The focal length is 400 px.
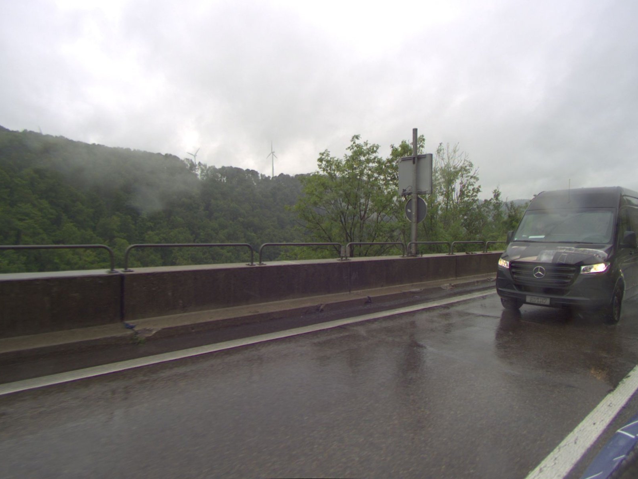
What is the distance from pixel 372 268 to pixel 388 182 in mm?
11682

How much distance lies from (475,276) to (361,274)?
5.16 m

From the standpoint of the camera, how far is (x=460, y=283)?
37.5ft

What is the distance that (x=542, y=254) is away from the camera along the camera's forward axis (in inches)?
292

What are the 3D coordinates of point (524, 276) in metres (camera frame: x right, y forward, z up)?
(3.87, 7.55, -0.68)

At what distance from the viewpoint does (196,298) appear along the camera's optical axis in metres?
6.64

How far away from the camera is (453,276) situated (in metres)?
12.4

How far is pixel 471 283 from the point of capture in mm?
11949

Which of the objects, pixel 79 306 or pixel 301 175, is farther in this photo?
pixel 301 175

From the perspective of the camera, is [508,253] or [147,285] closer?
[147,285]

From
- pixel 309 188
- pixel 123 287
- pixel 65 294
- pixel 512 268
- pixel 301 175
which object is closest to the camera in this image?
pixel 65 294

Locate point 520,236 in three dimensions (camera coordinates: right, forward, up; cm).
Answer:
(435, 864, 7)

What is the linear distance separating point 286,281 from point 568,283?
515 cm

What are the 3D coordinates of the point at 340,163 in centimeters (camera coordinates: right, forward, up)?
(114, 2130, 397)

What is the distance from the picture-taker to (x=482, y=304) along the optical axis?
342 inches

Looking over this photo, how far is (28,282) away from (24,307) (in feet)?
1.03

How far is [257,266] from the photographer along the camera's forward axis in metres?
7.49

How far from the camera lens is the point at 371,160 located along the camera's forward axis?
2049 centimetres

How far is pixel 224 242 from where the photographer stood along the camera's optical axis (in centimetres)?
715

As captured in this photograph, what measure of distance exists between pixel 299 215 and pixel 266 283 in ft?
37.6

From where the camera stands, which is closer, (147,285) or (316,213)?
(147,285)

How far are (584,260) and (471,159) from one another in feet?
102

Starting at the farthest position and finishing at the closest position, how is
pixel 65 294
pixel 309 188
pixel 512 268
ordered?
pixel 309 188 > pixel 512 268 > pixel 65 294
